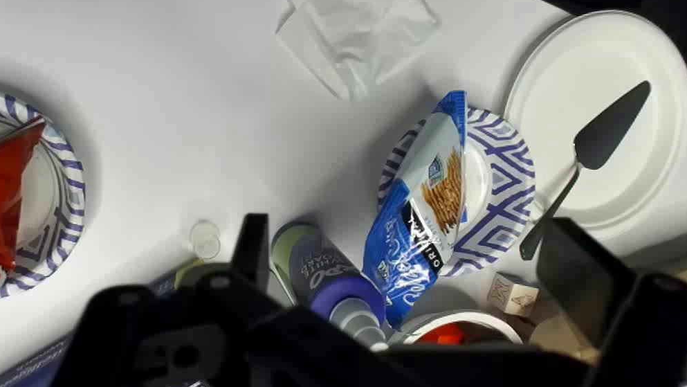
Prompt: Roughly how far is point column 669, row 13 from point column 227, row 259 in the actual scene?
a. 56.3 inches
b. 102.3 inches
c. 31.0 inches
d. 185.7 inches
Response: a

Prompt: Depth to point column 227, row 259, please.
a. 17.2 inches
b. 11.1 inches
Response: a

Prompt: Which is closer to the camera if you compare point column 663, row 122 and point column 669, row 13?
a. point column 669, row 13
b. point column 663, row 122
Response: b

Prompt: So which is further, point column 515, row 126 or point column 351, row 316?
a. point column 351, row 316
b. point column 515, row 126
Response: b

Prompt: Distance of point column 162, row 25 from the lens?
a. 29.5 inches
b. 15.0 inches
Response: b

